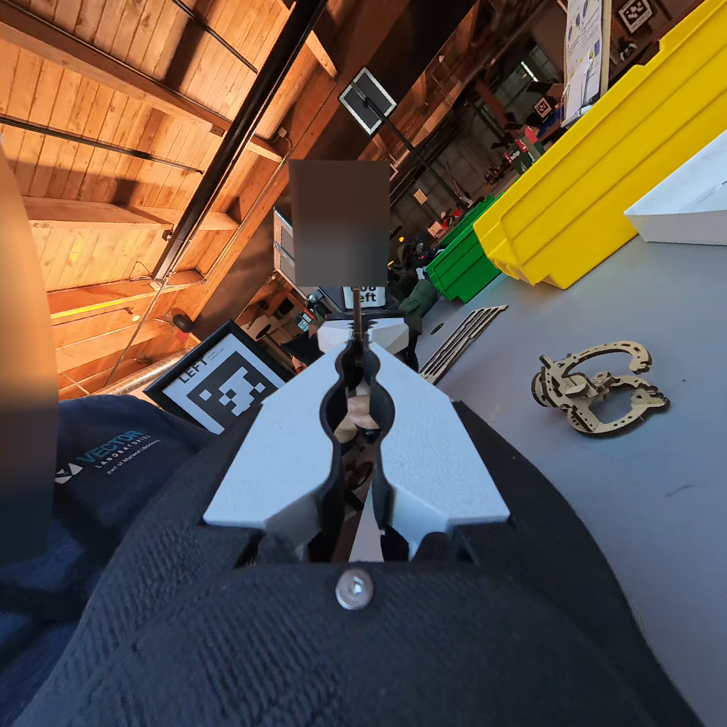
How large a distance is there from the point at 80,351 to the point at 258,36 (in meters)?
4.325

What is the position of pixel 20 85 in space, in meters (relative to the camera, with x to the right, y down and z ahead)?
(-2.244, -1.812, 2.076)

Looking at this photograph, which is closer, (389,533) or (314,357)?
(389,533)

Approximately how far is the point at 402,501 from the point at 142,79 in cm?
385.4

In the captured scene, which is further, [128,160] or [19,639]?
[128,160]

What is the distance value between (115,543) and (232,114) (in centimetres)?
480.3

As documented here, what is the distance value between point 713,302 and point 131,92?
11.511ft

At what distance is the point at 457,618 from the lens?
0.046 meters

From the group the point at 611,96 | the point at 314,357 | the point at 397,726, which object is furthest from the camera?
the point at 314,357

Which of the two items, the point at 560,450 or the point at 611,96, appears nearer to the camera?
the point at 560,450

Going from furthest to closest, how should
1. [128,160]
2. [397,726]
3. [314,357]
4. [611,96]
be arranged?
[128,160], [314,357], [611,96], [397,726]

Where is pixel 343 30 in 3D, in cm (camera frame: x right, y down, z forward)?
(-25.8, -416.9, 403.6)

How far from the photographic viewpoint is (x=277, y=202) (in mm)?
5001

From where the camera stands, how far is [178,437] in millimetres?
369

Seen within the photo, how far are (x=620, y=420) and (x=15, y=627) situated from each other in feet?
1.156

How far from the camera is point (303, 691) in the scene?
4.0 centimetres

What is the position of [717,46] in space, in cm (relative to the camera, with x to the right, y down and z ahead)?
(26.1, -23.3, 24.0)

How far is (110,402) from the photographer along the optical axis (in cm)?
36.0

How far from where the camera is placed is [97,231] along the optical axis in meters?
3.395

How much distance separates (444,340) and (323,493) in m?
0.513

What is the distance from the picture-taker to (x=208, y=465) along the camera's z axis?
7.5 cm

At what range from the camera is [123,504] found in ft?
0.850

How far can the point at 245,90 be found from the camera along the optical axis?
3600 millimetres
